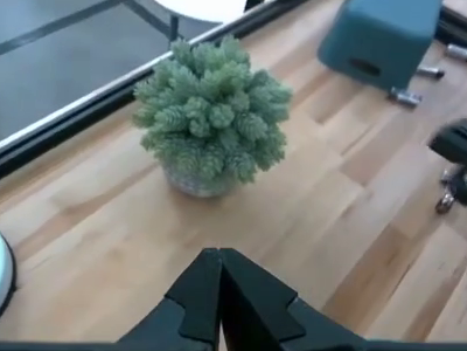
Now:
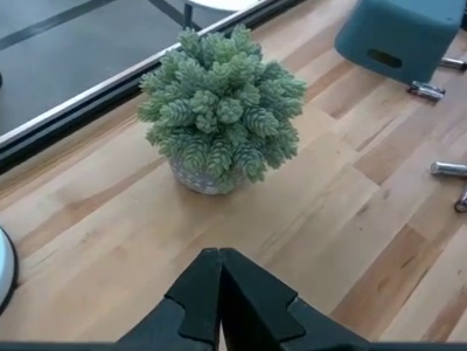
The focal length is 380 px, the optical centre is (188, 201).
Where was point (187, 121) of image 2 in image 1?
[181, 126]
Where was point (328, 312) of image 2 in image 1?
[323, 311]
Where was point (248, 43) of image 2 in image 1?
[236, 53]
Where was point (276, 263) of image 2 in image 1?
[266, 263]
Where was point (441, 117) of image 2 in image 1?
[419, 123]
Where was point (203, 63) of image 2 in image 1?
[195, 71]
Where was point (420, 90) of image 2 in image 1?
[399, 97]
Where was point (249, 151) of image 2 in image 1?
[240, 154]
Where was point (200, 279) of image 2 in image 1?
on the gripper
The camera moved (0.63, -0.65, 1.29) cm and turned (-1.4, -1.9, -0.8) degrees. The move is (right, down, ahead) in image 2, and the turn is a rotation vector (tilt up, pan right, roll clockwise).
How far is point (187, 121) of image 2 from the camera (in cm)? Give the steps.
Match in image 1: (181, 126)
Lens distortion: small
Corrected for the turn = (181, 126) rotated by (1.4, 1.9, 0.8) degrees = (195, 116)
Disparity in x = 195 - 187 = 8 px, too small to triangulate
Depth ≈ 30.4 cm
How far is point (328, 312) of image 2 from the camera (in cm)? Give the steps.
Match in image 1: (323, 311)
Lens distortion: small
Corrected for the turn = (323, 311) rotated by (1.4, 1.9, 0.8) degrees = (335, 304)
Disparity in y = 304 - 312 = -8 px, too small to triangulate
Depth ≈ 34.6 cm
